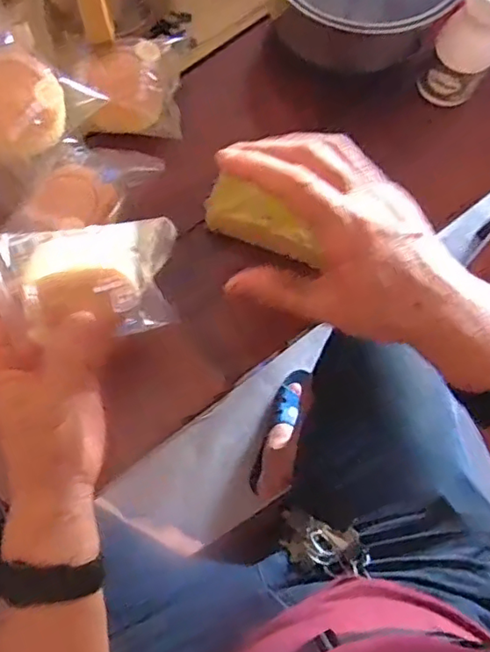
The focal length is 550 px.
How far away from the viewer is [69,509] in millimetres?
362

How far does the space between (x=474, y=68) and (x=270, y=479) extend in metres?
0.692

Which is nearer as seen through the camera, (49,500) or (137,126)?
(49,500)

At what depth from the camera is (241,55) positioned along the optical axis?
546mm

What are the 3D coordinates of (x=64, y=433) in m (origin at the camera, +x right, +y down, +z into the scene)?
(-0.117, 0.069, 0.347)

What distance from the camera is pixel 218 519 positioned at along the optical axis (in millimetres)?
1018

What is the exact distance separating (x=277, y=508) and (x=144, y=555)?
0.161 meters

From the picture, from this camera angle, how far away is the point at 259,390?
1.076m

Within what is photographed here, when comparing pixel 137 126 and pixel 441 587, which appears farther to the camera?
pixel 441 587

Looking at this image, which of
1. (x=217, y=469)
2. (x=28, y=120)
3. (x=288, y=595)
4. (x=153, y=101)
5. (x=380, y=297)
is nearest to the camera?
(x=380, y=297)

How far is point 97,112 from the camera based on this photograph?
45.4cm

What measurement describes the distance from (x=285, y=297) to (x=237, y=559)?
15.52 inches

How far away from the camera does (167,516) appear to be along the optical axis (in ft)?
3.322

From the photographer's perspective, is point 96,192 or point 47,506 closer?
point 47,506

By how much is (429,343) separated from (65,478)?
0.245 meters

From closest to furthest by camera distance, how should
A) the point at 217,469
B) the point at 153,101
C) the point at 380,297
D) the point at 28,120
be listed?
the point at 380,297 < the point at 28,120 < the point at 153,101 < the point at 217,469

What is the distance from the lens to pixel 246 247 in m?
0.474

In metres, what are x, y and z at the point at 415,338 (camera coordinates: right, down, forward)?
(0.102, 0.008, 0.343)

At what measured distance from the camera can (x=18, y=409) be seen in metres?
0.342

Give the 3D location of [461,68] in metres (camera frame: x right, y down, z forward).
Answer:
(0.174, -0.209, 0.468)

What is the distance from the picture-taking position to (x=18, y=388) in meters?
0.343

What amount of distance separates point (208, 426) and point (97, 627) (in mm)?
693

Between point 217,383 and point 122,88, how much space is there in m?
0.262
